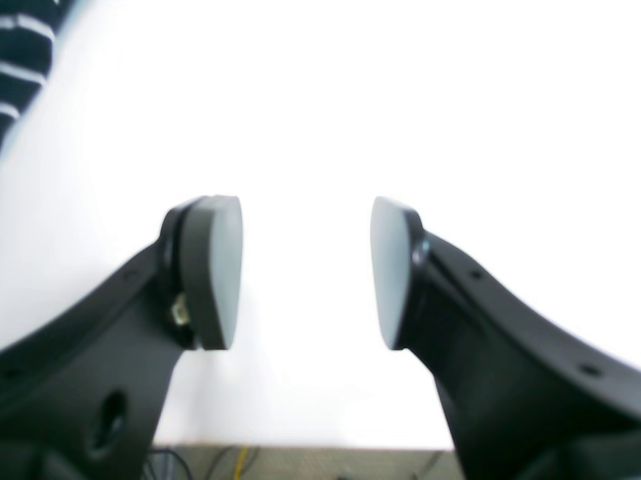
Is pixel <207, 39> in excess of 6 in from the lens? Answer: Yes.
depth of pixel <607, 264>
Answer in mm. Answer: Looks like 219 mm.
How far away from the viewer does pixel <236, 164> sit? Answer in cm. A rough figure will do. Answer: That's 20 cm.
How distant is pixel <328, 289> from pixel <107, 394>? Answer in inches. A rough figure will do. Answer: Roughly 5 in in a straight line.
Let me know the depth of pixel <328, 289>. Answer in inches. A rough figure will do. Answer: Somewhere near 7 in.
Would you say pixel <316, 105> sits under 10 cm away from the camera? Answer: No.
